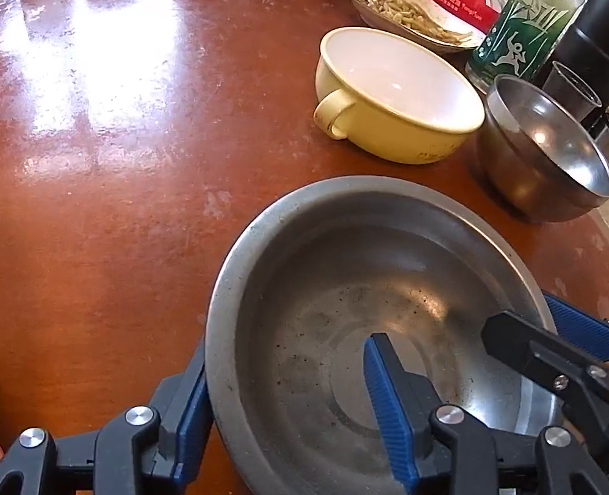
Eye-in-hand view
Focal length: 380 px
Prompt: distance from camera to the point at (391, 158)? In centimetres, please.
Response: ~21.7 centimetres.

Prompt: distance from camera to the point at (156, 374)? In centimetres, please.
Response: ~13.2 centimetres.

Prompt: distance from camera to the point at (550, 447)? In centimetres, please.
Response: ~6.1 centimetres.

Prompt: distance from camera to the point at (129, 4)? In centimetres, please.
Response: ~27.6 centimetres.

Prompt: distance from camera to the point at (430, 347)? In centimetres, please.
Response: ~15.6 centimetres.

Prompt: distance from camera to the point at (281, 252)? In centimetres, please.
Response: ~13.3 centimetres.

